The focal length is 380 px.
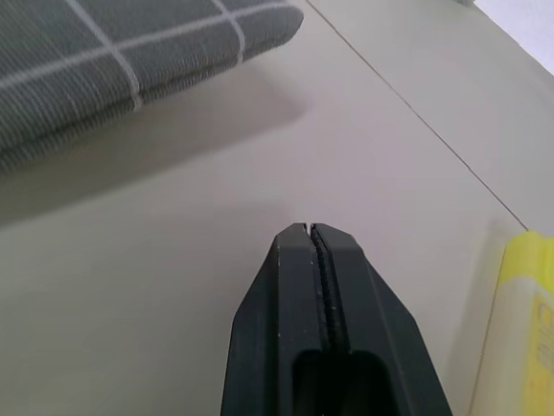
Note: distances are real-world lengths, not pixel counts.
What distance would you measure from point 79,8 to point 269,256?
8.7cm

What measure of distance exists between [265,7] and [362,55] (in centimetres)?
13.8

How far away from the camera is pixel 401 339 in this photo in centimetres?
6.1

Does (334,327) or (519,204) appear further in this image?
(519,204)

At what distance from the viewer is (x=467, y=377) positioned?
0.134 metres

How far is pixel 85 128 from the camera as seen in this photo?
0.094 meters

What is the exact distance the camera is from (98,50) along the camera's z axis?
96 mm

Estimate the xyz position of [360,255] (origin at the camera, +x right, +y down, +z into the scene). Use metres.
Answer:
(0.016, 0.009, 0.075)

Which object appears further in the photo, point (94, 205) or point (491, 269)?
point (491, 269)

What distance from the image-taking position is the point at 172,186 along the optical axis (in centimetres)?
11.5

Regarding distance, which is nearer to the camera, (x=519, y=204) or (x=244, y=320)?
(x=244, y=320)

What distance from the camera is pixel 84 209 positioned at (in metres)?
0.100

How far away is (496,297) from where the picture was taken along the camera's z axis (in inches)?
6.53

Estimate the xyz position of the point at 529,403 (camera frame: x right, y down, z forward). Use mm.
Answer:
(81, 62, 120)

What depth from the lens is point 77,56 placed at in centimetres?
9.3

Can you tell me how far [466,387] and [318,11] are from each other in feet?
0.776

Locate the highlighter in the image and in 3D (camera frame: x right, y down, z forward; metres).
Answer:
[532,353], at (0.092, 0.052, 0.136)

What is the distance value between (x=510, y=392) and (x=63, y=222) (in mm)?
145
